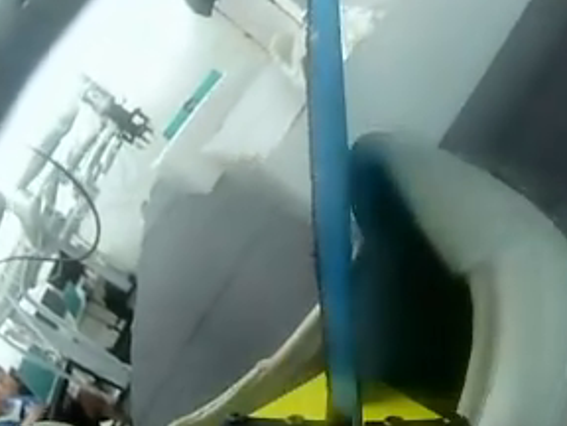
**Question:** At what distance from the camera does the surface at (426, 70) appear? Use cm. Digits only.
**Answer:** 28

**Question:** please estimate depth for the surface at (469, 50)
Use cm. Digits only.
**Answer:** 29

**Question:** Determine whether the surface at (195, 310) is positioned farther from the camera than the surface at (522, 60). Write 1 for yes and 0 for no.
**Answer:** 1

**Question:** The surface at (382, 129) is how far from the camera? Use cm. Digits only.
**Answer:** 28

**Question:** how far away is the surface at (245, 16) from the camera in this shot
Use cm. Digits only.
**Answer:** 421

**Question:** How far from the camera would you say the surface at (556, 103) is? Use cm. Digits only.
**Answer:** 21

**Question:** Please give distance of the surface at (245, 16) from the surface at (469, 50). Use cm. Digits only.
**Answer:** 445

